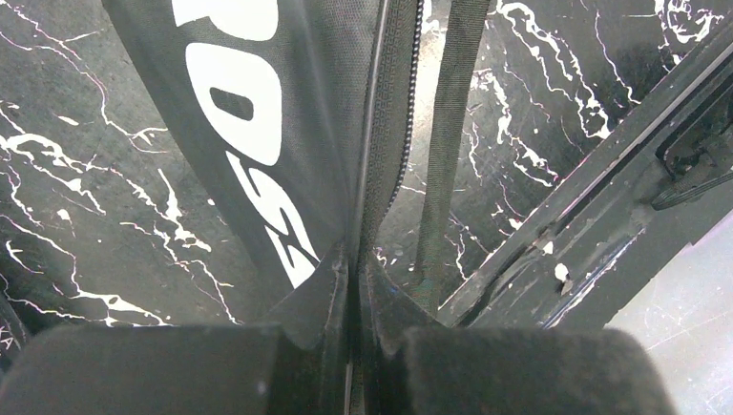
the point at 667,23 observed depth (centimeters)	33.1
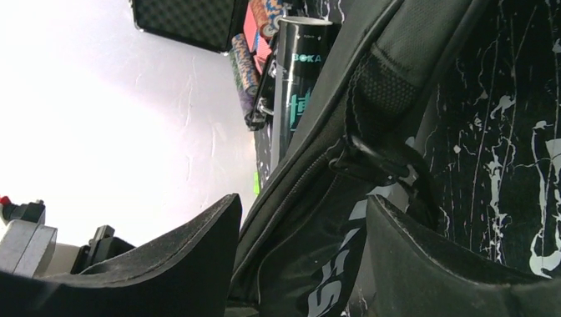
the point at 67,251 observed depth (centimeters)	24.5
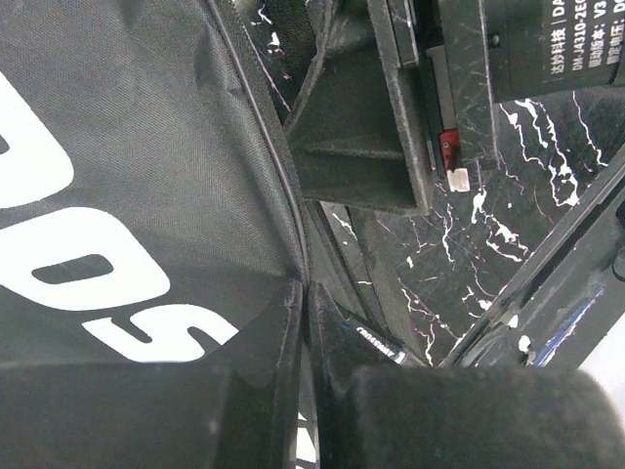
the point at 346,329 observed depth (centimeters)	9.6
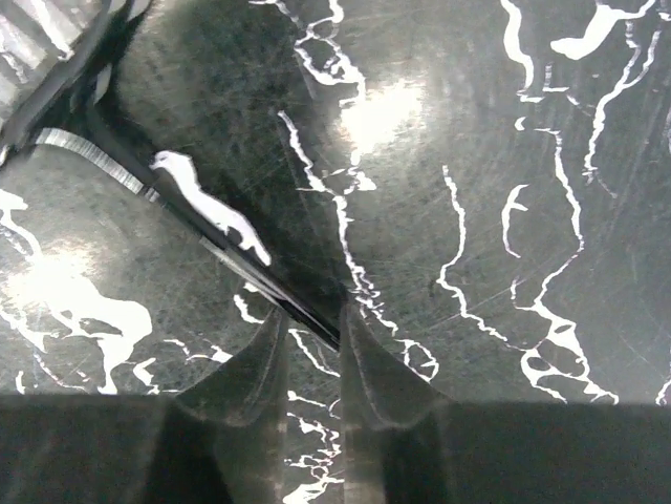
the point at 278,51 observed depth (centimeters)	10.7
